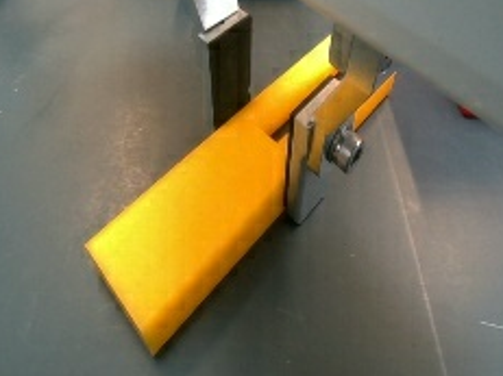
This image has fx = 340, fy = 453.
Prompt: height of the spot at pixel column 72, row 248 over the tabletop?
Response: 0.000 meters

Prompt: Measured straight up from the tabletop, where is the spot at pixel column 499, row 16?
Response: 0.084 meters

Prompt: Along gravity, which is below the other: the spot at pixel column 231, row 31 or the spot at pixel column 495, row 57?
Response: The spot at pixel column 231, row 31

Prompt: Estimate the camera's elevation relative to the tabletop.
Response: 0.109 meters

